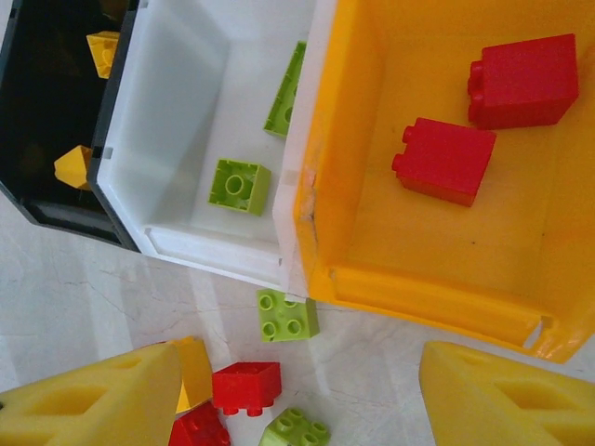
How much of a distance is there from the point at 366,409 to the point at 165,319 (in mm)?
155

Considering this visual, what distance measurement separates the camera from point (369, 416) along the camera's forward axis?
212 millimetres

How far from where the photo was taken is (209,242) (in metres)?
0.212

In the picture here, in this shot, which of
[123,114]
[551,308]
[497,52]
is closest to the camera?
[551,308]

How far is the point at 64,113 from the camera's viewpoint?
0.955 ft

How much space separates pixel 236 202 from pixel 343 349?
4.51 inches

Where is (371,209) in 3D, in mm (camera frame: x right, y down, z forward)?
(47, -9, 220)

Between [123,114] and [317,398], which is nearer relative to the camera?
[123,114]

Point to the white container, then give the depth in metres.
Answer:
(200, 245), 0.216 metres

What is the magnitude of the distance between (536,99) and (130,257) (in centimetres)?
28.6

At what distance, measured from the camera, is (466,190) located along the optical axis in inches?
6.85

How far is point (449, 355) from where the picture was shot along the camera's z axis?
0.080m

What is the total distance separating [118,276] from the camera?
29.3 centimetres

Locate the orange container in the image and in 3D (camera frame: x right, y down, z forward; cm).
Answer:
(418, 289), at (5.8, 3.0, 16.8)

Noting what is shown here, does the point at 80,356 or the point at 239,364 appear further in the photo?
the point at 80,356

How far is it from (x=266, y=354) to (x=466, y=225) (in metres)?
0.147

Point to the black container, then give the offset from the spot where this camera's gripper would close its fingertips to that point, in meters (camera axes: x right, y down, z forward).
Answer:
[46,209], offset (-0.186, -0.046, 0.178)

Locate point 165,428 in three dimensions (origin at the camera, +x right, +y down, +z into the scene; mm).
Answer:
(-30, 48, 84)

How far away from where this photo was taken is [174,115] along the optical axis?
0.777ft

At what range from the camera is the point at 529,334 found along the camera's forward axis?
154 millimetres
